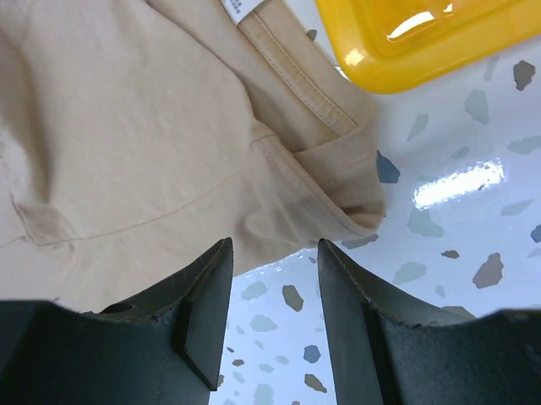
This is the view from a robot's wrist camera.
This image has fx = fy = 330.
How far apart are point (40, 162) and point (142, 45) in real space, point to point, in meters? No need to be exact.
0.12
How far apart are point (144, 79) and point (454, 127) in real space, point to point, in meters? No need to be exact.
0.18
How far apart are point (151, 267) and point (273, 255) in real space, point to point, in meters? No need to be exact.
0.10
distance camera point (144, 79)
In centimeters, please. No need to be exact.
20
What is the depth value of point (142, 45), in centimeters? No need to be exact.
19
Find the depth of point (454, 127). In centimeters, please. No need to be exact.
16
